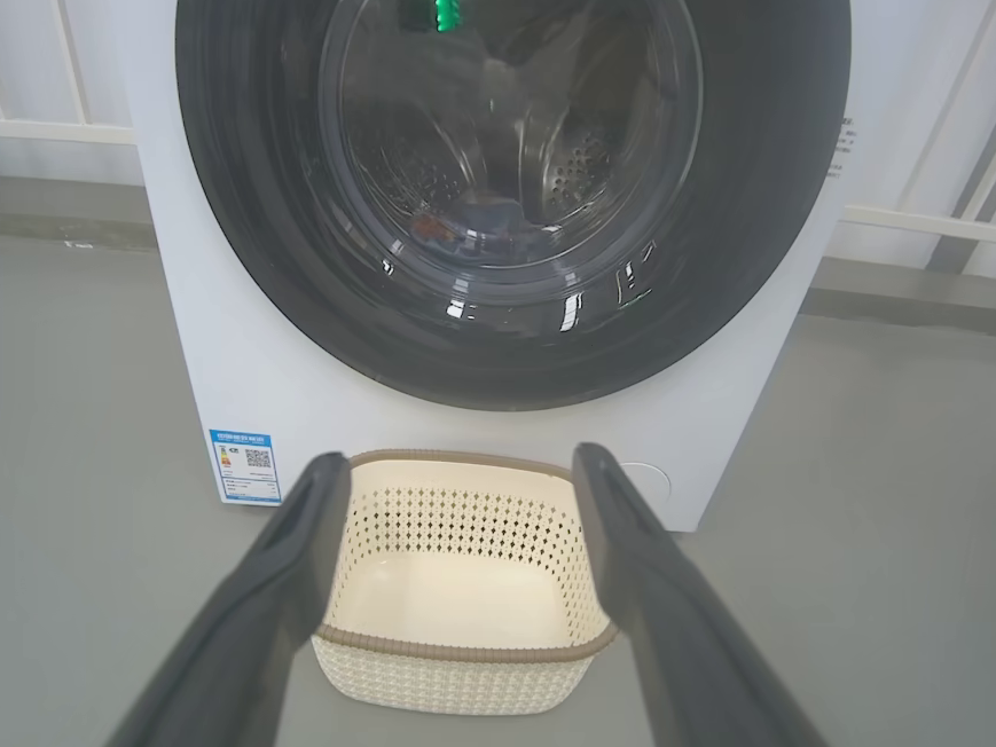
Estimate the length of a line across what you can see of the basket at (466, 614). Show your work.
Physical span ≈ 22.9 cm
Edge pixels: (455, 712), (484, 456)
Span in pixels = √((484 - 455)² + (712 - 456)²) = 258 px
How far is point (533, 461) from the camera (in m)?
0.604
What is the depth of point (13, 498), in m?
0.641
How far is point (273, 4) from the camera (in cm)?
36.6
